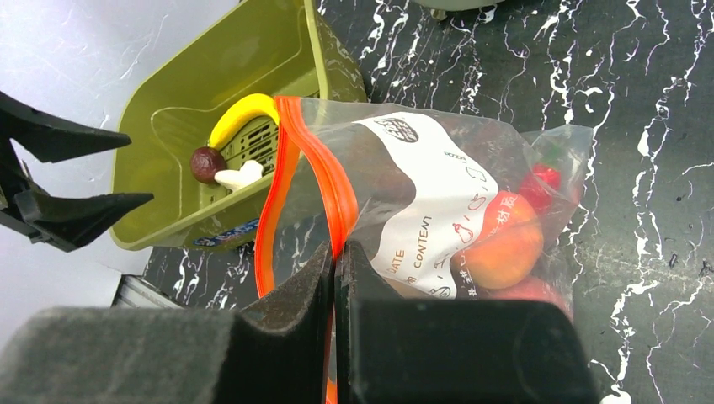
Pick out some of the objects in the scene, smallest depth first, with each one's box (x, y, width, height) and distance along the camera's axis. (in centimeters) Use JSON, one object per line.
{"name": "olive green container", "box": [110, 0, 256, 250], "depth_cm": 53.2}
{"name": "white garlic", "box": [214, 160, 49, 32], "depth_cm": 56.9}
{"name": "yellow banana", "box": [208, 93, 72, 57], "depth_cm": 59.5}

